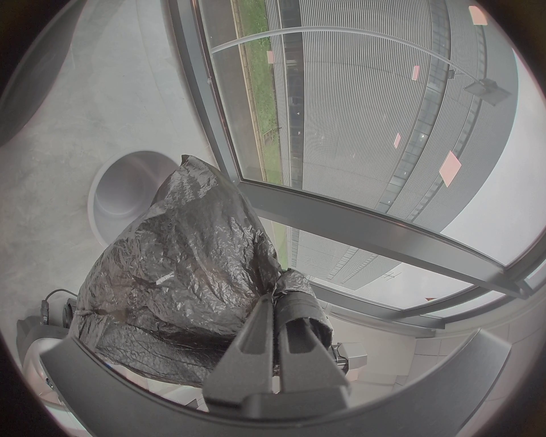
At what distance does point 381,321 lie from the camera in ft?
4.471

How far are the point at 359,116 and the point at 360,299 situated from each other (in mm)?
1895

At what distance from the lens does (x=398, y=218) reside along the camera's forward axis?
1.737 feet

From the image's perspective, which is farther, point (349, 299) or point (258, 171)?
point (349, 299)

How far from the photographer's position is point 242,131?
55.4cm

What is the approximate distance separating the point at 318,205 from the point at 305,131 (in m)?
0.322

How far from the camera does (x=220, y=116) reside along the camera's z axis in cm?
50.0

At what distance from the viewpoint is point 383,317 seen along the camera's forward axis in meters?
1.359

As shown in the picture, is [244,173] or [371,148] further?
[244,173]

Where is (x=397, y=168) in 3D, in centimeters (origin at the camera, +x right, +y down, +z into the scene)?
(42.7, -17.6, 39.6)

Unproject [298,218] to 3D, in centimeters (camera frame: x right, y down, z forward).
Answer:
(10.8, -0.3, 61.9)

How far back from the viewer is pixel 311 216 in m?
0.616

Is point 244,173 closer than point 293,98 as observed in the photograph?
No

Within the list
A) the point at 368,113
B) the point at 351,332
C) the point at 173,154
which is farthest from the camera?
the point at 351,332

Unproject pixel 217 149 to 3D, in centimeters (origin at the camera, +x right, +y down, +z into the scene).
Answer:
(-23.7, -30.3, 57.7)

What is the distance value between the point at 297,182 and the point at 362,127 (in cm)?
36.1

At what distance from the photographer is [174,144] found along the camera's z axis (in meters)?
0.427

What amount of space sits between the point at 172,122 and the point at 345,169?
0.645 m

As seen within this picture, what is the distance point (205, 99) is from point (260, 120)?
220 millimetres

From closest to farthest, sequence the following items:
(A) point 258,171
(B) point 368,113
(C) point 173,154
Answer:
(B) point 368,113
(C) point 173,154
(A) point 258,171

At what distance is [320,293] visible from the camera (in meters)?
1.777

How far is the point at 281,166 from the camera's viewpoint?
0.633m

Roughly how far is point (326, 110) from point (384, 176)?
0.306 metres
